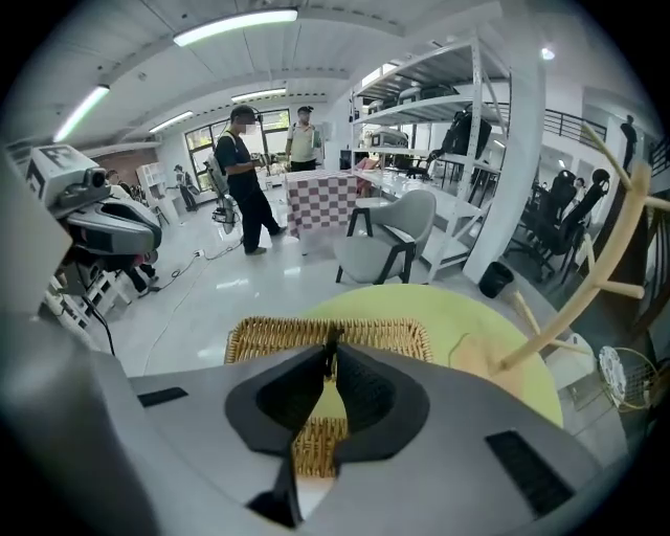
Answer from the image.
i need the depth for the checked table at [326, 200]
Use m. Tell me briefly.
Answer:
About 1.41m.
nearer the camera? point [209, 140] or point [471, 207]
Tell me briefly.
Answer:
Going with point [471, 207].
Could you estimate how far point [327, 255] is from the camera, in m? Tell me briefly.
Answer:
Roughly 1.72m from the viewpoint.
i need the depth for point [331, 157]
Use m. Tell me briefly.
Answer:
Close to 4.70m.
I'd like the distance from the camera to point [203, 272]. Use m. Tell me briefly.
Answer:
1.59m or so.
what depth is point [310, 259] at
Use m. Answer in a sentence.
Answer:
I'd estimate 1.69m.
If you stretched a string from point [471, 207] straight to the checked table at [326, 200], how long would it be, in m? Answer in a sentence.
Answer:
I'd say 1.38m.
